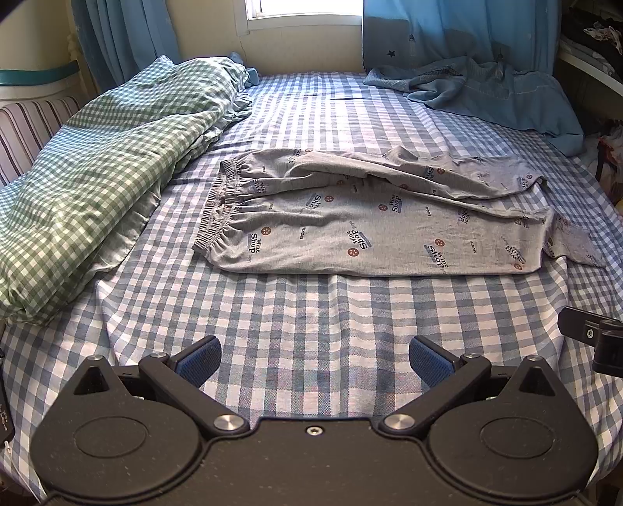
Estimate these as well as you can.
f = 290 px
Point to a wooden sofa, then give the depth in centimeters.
No wooden sofa in view, so I can't say.
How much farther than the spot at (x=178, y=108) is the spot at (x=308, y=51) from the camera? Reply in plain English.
39.3 centimeters farther.
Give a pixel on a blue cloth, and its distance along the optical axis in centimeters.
(x=487, y=90), 86.3 centimeters
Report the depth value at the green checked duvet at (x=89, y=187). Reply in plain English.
I'd estimate 42.8 centimeters.
